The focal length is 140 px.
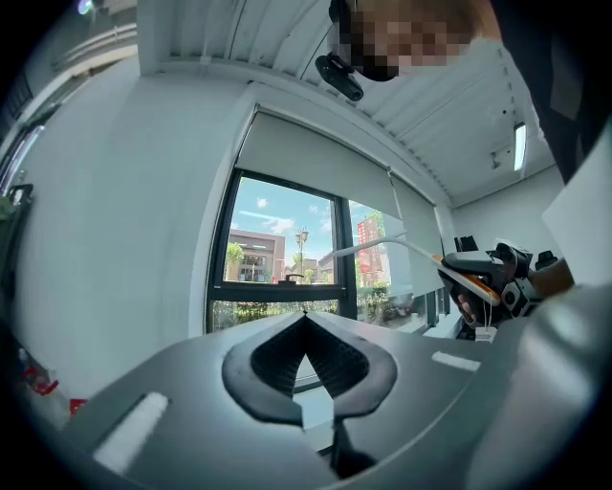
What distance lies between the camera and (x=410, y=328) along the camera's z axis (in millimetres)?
1357

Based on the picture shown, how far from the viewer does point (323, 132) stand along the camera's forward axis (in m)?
1.206

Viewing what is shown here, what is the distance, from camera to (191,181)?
45.7 centimetres

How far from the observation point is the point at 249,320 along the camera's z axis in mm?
722

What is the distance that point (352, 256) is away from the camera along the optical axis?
1023 mm

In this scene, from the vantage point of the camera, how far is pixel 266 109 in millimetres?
969

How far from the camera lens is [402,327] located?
1298 millimetres

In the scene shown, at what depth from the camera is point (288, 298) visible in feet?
2.610
